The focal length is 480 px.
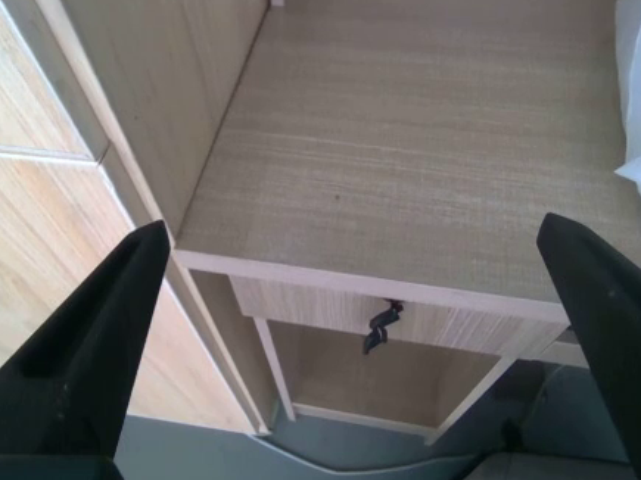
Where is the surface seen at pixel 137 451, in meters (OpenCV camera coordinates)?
(-0.356, 0.413, 0.912)

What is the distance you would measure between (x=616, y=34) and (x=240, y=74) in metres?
0.357

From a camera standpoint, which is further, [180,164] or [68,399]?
[180,164]

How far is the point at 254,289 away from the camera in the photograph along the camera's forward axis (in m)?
0.424

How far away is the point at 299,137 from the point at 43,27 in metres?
0.238

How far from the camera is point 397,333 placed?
45.3cm

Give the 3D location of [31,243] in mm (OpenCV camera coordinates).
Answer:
(-218, 3, 355)

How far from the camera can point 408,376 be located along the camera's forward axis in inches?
34.39

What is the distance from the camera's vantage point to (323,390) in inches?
34.03

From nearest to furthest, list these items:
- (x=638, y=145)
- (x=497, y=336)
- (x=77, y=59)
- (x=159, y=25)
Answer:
(x=77, y=59)
(x=159, y=25)
(x=638, y=145)
(x=497, y=336)

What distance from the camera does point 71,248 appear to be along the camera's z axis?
35.3 cm

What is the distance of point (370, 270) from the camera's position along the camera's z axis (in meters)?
0.352

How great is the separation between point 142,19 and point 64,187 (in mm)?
110

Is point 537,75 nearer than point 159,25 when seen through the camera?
No

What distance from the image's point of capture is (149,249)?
115 millimetres

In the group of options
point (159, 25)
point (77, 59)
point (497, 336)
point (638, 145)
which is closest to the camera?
point (77, 59)

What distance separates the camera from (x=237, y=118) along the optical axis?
1.430ft

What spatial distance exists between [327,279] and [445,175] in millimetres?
132

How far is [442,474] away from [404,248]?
706 millimetres

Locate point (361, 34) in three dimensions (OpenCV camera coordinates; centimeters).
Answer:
(4.2, -20.9, 49.6)

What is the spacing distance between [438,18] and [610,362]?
484 millimetres

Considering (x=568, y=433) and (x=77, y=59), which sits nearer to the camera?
(x=77, y=59)

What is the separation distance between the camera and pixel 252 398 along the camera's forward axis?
720 mm
